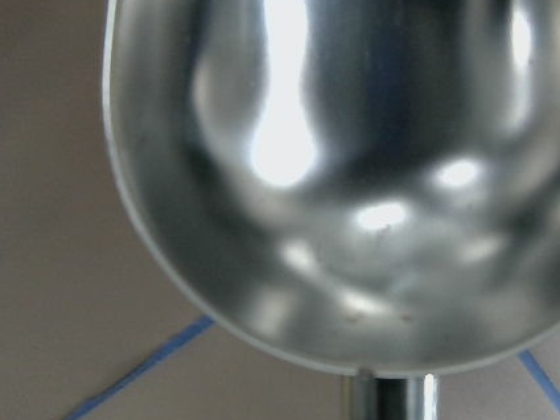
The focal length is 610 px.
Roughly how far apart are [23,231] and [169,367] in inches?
5.23

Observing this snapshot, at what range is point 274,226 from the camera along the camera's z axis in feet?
0.465

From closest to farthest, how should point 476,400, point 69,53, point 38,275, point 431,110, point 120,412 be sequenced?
1. point 431,110
2. point 69,53
3. point 38,275
4. point 120,412
5. point 476,400

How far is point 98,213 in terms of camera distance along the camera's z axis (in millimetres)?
366

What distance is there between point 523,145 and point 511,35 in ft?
0.090

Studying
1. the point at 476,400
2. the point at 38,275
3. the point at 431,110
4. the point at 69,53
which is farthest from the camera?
the point at 476,400

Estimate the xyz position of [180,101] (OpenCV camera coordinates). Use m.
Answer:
(-0.024, -0.027, 0.151)

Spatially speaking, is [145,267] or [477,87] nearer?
[477,87]

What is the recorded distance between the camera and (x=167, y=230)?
14.5 centimetres

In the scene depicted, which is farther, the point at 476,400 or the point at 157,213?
the point at 476,400

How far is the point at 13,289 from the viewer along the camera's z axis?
38.2cm

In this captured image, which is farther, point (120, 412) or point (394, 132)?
point (120, 412)

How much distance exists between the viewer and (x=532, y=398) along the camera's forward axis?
489 mm

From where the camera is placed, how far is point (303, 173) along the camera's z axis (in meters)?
0.144

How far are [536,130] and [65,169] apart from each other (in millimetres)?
278

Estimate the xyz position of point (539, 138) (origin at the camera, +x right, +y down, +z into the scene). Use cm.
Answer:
(6.2, -1.7, 14.1)

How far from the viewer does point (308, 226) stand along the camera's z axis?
0.140 m

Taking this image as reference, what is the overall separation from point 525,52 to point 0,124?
0.284 m

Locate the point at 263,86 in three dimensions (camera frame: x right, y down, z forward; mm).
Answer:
(-4, -30, 149)

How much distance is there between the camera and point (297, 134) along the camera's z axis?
0.146 meters

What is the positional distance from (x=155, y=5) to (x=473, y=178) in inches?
3.54

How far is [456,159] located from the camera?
14.1cm

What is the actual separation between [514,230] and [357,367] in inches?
1.93
